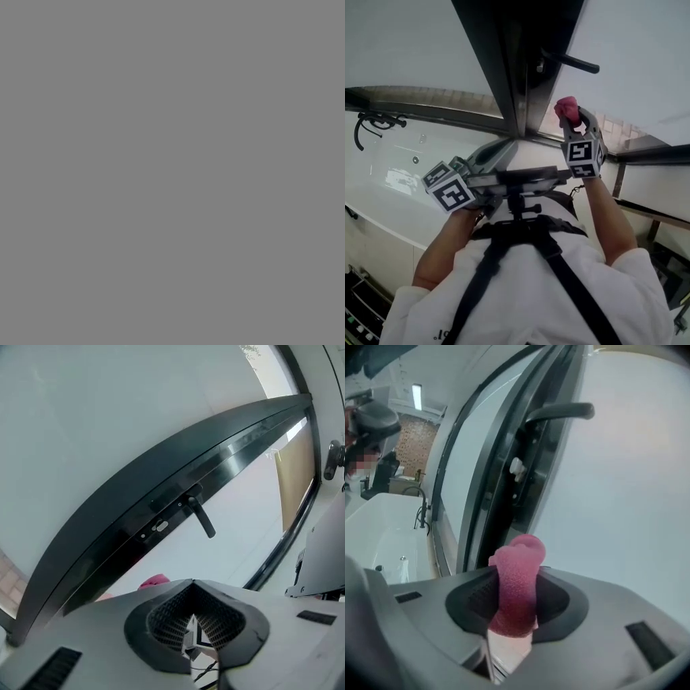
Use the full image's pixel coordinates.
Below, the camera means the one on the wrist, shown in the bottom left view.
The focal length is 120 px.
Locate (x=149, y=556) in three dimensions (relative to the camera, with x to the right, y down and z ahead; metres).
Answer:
(-0.070, 0.114, 0.350)

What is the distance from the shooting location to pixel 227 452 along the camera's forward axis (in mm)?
259

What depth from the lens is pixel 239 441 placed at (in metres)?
0.257

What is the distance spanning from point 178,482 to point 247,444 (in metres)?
0.245

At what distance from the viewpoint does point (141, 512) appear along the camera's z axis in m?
0.252

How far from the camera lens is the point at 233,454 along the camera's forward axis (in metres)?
0.266

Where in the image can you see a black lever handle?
[201,517]

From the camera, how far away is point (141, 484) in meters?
0.230

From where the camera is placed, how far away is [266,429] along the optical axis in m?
0.272

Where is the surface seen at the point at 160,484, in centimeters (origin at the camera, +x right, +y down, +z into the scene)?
(-2.5, -6.7, 24.0)

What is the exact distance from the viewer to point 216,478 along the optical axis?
287mm

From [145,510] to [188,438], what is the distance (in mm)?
181

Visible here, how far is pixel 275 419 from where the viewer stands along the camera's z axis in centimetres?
26.8

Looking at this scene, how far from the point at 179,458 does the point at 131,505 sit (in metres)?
0.137

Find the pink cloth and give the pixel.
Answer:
(152,583)

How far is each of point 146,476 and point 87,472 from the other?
15.8 cm
